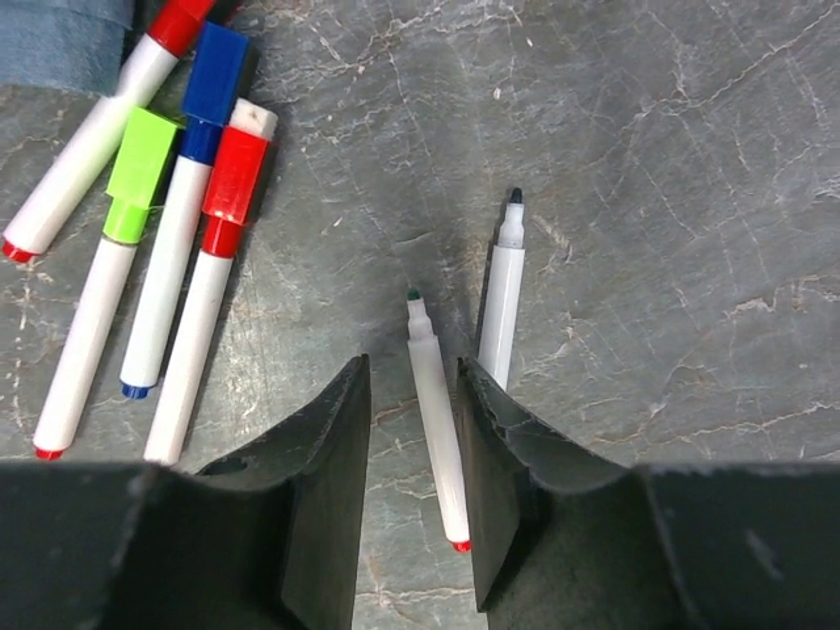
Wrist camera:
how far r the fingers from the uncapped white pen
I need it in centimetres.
roughly 1.9 cm
